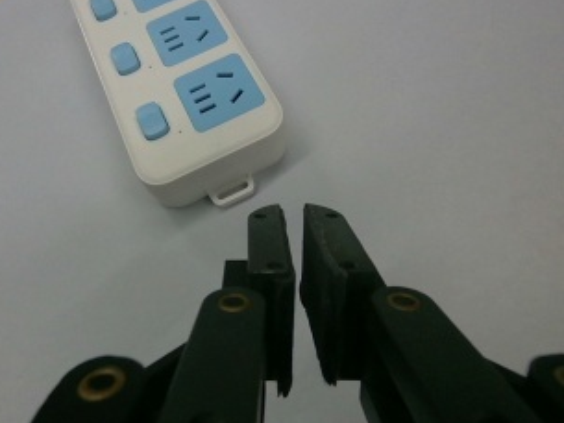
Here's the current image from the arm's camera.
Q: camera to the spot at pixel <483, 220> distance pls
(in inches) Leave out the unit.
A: 7.3
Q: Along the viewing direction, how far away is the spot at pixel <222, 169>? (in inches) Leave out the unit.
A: 7.0
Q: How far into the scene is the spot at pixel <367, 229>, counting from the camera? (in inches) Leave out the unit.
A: 7.3
